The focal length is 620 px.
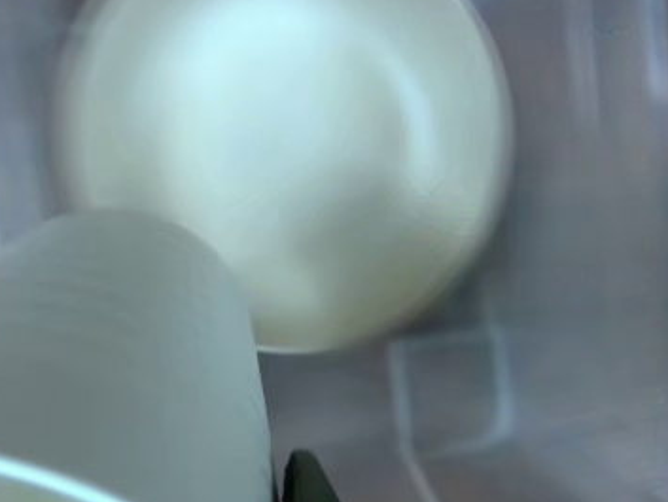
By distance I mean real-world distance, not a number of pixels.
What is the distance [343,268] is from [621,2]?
9.52 inches

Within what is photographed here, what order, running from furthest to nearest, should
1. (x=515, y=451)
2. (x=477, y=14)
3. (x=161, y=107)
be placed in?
(x=515, y=451), (x=477, y=14), (x=161, y=107)

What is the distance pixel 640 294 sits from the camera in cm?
41.3

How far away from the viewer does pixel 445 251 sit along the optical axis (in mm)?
335

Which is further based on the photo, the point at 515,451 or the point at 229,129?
the point at 515,451

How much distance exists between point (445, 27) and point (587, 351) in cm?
22.9

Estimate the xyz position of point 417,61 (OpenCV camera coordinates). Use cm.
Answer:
(4.2, -9.6, 32.0)

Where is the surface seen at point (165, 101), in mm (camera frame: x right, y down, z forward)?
(-88, -78, 315)

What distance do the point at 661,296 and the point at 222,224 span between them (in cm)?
28.9

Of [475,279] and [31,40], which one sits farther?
[475,279]

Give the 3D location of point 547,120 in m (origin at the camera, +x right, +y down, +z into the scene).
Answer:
(0.130, -0.080, 0.390)

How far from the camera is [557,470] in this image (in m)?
0.413

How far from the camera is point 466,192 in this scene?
333mm

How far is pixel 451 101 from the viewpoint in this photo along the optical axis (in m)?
0.321

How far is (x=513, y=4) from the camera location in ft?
1.244

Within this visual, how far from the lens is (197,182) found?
1.057ft

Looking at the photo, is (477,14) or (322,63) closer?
(322,63)

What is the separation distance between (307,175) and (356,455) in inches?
7.02

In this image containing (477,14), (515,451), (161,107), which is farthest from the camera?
(515,451)

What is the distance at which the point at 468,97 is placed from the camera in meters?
0.319

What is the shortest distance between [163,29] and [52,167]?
10.0cm

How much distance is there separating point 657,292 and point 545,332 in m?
0.080

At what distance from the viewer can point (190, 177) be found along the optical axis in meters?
0.321
